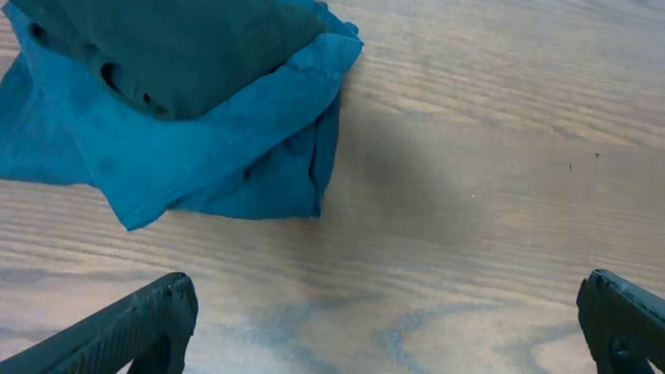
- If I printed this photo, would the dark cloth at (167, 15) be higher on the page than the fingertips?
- Yes
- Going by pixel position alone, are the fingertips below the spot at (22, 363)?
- No
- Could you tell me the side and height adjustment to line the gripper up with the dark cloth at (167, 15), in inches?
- 6.0 in left and 1.3 in up
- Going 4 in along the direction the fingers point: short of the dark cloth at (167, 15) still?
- Yes
